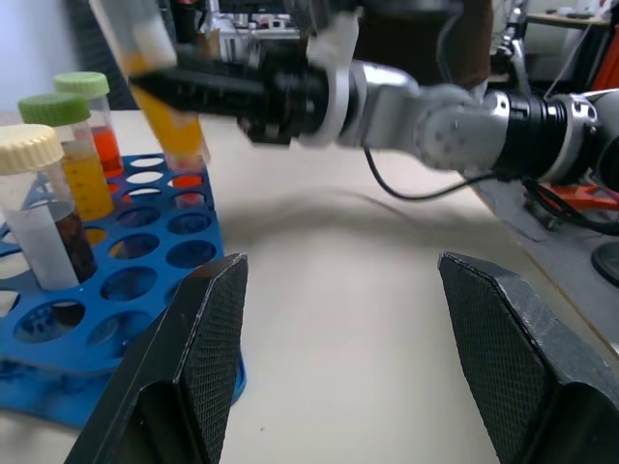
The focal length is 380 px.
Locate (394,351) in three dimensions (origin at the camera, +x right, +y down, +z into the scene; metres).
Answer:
(0.048, 0.067, 0.218)

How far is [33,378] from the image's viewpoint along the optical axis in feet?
0.64

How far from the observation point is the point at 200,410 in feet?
0.22

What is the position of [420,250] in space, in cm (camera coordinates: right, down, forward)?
(8.7, 1.3, 30.3)

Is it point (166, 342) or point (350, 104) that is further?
point (350, 104)

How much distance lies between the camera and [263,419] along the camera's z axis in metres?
0.18

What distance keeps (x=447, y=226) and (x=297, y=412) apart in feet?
0.71

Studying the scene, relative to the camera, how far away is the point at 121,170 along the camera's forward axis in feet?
1.04

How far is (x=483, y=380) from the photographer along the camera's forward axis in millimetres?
79

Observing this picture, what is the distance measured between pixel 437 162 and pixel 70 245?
24.8 cm

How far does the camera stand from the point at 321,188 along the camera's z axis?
397 mm

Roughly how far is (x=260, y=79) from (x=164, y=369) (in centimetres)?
21.1

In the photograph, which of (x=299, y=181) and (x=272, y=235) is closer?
(x=272, y=235)

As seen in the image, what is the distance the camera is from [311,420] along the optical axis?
0.18m

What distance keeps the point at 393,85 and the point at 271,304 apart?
0.574 feet

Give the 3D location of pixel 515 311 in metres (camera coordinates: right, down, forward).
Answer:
(0.038, 0.014, 0.069)

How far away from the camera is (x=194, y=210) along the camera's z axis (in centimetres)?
26.4

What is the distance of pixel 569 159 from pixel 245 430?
0.938ft

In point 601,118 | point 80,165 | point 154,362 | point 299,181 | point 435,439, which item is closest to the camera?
point 154,362

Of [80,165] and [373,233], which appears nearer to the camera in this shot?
[80,165]

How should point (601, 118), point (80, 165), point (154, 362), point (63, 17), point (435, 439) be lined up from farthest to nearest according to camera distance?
point (63, 17) → point (601, 118) → point (80, 165) → point (435, 439) → point (154, 362)

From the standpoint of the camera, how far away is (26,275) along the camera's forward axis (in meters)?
0.20
